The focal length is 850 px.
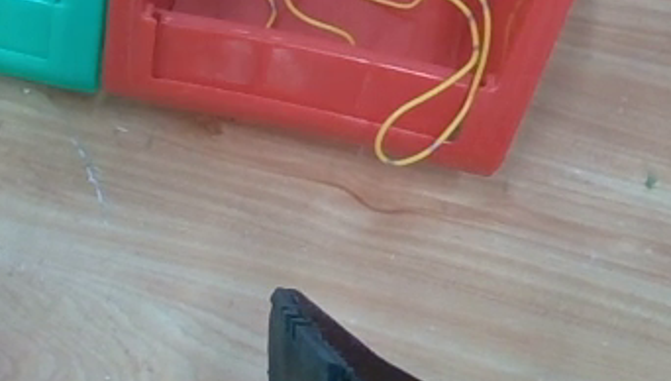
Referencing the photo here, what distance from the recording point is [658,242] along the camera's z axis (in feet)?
0.954

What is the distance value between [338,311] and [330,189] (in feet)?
0.131

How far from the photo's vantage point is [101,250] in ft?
0.856

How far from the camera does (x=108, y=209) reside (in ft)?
0.873

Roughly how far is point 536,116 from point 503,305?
0.215ft

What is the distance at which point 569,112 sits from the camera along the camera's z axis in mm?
302

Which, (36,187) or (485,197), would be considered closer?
(36,187)

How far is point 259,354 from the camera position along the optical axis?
259 millimetres

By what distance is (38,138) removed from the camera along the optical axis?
27.0cm

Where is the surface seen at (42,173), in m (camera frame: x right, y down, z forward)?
(-0.096, -0.006, 0.267)

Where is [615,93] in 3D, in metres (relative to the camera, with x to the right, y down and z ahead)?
(0.090, -0.032, 0.306)

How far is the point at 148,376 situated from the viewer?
25.1 centimetres

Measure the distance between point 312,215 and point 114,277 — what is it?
0.067m

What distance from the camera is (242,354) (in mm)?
258

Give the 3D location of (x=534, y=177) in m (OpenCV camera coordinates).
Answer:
(0.062, -0.004, 0.292)

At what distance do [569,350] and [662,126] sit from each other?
0.083 metres

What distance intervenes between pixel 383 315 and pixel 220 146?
0.075 metres

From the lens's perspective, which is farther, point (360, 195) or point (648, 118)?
point (648, 118)

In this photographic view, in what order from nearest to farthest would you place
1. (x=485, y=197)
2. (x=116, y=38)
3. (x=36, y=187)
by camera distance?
(x=116, y=38), (x=36, y=187), (x=485, y=197)

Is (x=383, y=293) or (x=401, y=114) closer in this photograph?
(x=401, y=114)

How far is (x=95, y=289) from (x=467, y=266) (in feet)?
0.384

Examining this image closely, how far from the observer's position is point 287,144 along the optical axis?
0.283m

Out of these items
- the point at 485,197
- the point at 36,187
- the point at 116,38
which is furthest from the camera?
the point at 485,197
